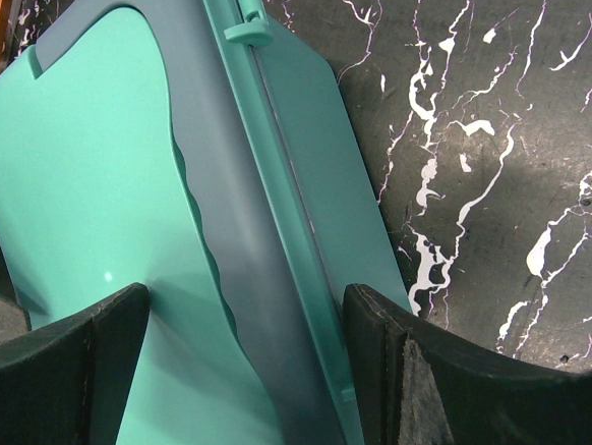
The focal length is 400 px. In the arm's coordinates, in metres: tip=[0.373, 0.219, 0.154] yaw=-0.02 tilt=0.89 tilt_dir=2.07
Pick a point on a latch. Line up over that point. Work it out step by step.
Latch: pixel (253, 32)
Spot straight below the gripper: (245, 290)
Error right in the picture ≈ 0.003 m
Error up in the picture ≈ 0.090 m
Picture right, in the arm's axes = (cos(yaw), sin(yaw)) = (cos(-0.02), sin(-0.02)) = (1.000, -0.020)
Picture up, in the arm's axes = (-sin(yaw), cos(yaw)) = (0.020, 1.000)
Move = error right · picture right + error up · picture up = 0.003 · (1.000, -0.020) + 0.090 · (0.020, 1.000) = (0.005, 0.090) m
New position = tip + move = (0.373, 0.219) + (0.005, 0.090) = (0.378, 0.309) m
Distance to move = √(0.005² + 0.090²) = 0.090 m
Lined up to begin with (within 0.02 m)? 0.090 ≥ 0.02, so no
